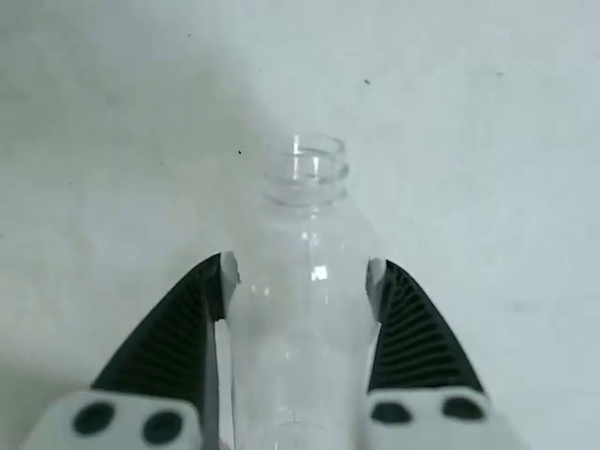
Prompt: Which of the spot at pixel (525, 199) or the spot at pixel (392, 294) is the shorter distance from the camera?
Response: The spot at pixel (392, 294).

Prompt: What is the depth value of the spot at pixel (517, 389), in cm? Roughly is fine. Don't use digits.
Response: Twenty-one centimetres.

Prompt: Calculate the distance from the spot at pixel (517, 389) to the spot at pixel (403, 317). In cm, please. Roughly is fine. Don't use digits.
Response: Fourteen centimetres.

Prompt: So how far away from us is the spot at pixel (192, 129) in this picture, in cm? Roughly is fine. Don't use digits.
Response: Sixteen centimetres.

